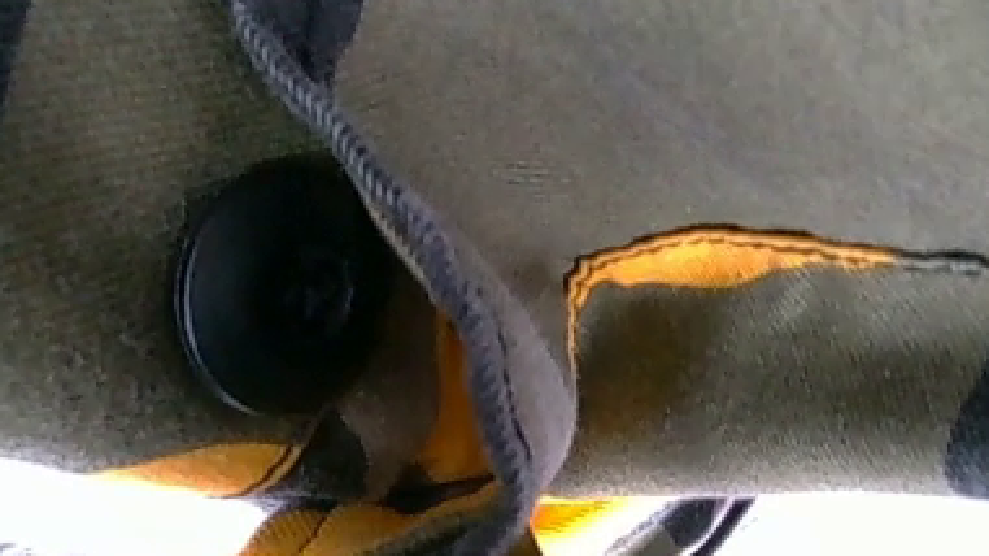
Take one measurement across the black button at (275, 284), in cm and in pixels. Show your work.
True size ~ 2.4 cm
Endpoints: (222, 191), (340, 396)
Size in the image = sqrt((340 - 222)**2 + (396 - 191)**2) = 237 px
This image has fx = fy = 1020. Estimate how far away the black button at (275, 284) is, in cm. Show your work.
Distance = focal length * true size / size in the image = 1020 * 2.4 / 237 = 10.3 cm
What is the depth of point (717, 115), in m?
0.10
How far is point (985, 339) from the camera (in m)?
0.11
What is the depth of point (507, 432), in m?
0.10
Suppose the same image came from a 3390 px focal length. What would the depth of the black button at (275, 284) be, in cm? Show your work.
Distance = focal length * true size / size in the image = 3390 * 2.4 / 237 = 34.3 cm
